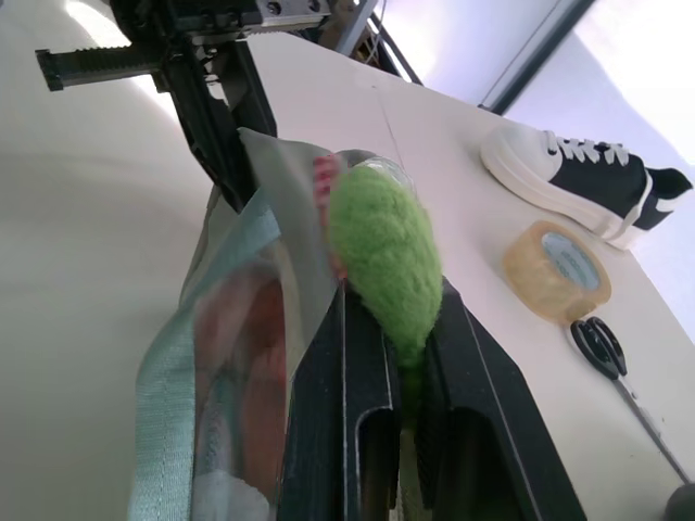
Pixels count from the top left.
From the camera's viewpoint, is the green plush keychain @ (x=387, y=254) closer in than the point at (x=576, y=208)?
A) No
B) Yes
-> B
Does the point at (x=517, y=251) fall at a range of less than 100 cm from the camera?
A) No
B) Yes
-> B
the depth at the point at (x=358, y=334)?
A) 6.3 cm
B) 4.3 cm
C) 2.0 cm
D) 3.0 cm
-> A
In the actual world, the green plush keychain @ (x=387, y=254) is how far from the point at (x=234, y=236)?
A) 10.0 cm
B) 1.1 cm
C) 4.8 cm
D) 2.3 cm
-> A
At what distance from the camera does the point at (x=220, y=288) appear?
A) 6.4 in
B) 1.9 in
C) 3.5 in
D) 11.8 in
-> A
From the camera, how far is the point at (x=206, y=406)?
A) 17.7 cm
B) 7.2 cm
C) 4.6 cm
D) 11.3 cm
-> A
